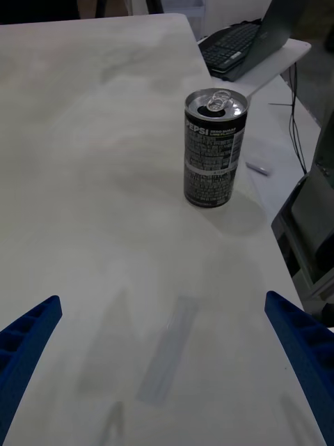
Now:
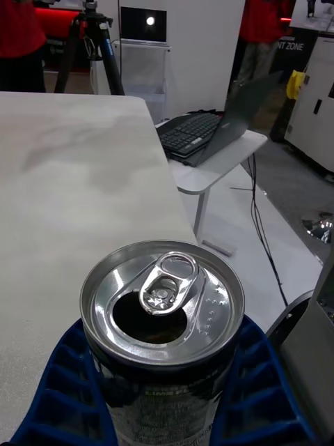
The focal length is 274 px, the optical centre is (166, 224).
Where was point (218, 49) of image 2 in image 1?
out of view
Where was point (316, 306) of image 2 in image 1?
[314, 167]
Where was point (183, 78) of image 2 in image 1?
out of view
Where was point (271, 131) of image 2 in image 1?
[325, 39]
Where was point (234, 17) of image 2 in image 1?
out of view
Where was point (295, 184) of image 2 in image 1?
out of view
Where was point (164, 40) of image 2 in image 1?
out of view
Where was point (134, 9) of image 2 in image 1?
out of view
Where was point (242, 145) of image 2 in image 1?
[282, 57]
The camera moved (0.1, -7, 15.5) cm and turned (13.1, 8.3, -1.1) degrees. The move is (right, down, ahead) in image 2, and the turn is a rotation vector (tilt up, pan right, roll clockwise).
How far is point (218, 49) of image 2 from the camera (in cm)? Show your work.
In image 1: out of view, so can't triangulate
Depth by eye ≈ 231.6 cm
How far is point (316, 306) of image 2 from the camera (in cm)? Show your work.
In image 1: (314, 167)
Lens distortion: small
With the camera's turn undone = (314, 167) rotated by (-13.1, -8.3, 1.1) degrees = (264, 234)
Parallax in y = 234 − 306 = -72 px
Pixels from centre = 234 − 224 = 10 px
Depth = (focal length × move down − pixels from centre × move ahead) ÷ parallax = (274 × (-7) − 10 × 15.5) ÷ (-72) = (-1918 − 155) ÷ (-72) = -2073 ÷ (-72) = 28.8 cm
